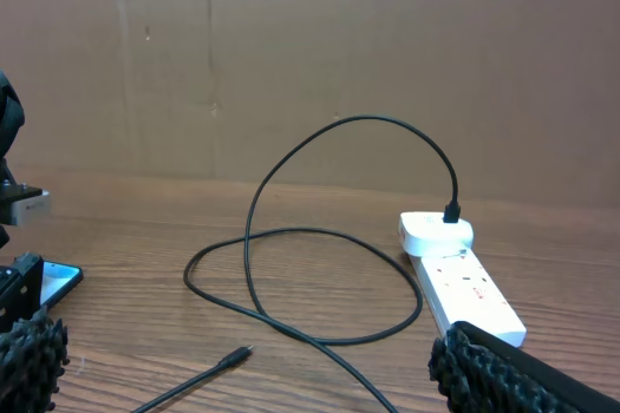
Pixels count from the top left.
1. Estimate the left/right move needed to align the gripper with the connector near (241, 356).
left: 1.6 cm
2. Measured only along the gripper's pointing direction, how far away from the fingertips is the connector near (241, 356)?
15.5 cm
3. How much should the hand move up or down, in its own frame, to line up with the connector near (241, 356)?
down: 17.1 cm
